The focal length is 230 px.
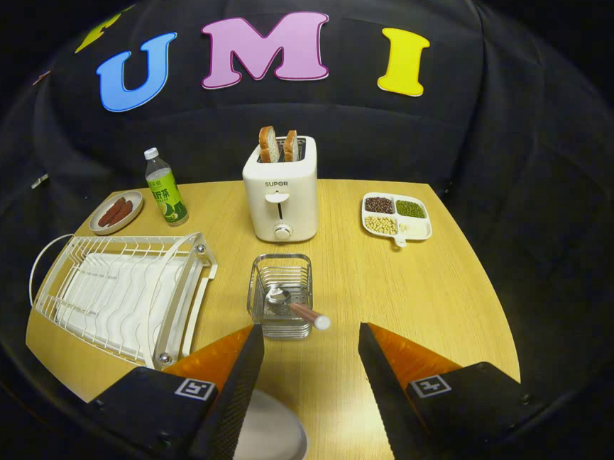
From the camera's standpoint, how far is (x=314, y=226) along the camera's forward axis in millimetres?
430

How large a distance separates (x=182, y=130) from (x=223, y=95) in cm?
17.4

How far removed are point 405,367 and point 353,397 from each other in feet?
0.702

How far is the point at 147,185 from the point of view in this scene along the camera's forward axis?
2.245 feet

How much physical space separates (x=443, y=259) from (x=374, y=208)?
0.198 metres

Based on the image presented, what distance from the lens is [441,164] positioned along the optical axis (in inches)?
28.73

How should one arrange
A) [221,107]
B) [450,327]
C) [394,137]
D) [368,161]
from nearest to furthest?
[450,327], [221,107], [394,137], [368,161]

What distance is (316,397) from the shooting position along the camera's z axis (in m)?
0.213

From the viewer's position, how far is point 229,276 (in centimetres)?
37.6

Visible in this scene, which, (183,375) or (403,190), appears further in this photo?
(403,190)

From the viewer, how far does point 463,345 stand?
247 mm

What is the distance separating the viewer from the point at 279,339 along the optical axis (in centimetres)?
28.1

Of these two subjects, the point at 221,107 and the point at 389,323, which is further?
the point at 221,107

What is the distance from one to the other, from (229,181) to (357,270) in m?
0.488

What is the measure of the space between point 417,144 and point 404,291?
1.938 feet

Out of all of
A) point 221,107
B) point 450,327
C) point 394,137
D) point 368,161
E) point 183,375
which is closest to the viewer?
point 183,375

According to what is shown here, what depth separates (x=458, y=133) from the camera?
63.2cm

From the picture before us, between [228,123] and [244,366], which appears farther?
[228,123]

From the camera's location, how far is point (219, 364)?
86mm

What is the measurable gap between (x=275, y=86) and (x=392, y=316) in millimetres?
656

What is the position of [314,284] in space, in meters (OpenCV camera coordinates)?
(0.012, 0.100, 0.361)

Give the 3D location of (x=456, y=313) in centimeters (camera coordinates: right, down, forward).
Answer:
(24.0, 15.2, 29.4)

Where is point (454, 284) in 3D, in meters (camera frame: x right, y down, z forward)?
(0.260, 0.109, 0.341)
